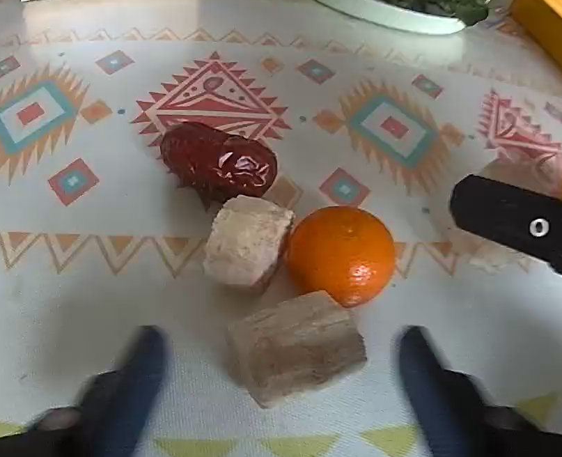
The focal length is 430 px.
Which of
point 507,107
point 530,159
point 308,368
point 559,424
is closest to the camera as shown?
point 308,368

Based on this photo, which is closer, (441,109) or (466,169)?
(466,169)

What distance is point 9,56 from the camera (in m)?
0.206

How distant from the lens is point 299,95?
214 millimetres

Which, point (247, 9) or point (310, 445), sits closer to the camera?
point (310, 445)

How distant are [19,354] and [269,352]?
8.3cm

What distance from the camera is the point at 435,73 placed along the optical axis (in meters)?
0.255

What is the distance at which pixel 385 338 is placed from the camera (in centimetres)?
14.1

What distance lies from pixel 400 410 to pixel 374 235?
0.190ft

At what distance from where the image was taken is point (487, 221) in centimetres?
11.8

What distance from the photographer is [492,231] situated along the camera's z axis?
11.6cm

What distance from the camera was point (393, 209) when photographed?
17.7cm

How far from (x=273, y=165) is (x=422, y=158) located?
0.087 metres

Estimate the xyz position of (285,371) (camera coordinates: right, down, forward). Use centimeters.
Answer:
(0.1, 3.6, 10.4)

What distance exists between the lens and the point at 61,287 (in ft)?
0.436

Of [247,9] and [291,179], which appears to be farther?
[247,9]

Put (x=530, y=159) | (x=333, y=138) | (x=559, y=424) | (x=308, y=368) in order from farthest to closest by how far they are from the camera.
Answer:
(x=530, y=159)
(x=333, y=138)
(x=559, y=424)
(x=308, y=368)

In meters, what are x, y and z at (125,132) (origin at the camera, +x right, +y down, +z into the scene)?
(-0.070, -0.043, 0.180)

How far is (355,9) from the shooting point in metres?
0.273

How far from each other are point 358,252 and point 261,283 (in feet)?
0.104

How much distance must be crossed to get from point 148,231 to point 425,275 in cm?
10.6

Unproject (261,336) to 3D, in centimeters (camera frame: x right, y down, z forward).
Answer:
(-0.5, 2.7, 10.6)

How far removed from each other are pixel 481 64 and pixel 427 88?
81mm
